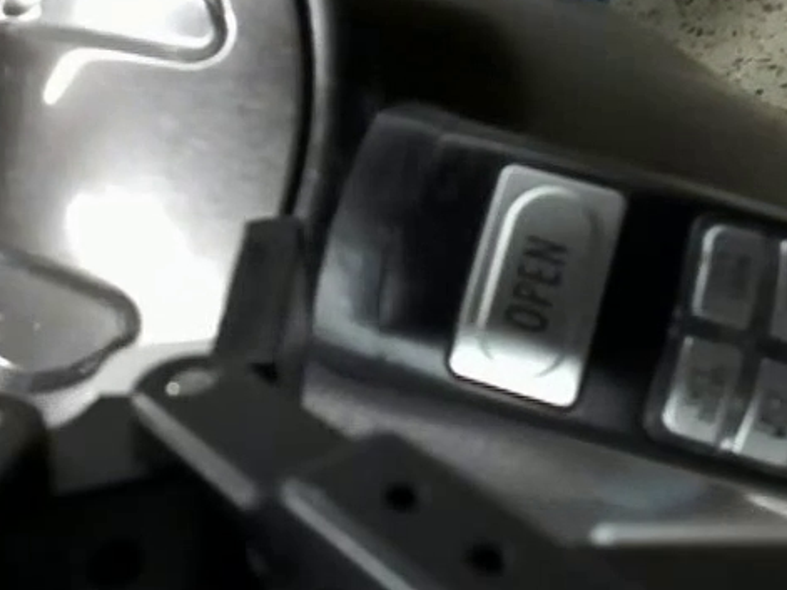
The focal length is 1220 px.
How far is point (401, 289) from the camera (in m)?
0.165
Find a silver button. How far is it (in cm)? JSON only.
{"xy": [528, 318], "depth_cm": 16.4}
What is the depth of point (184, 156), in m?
0.185
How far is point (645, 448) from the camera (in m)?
0.164
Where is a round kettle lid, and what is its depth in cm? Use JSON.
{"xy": [106, 121], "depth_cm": 19.8}
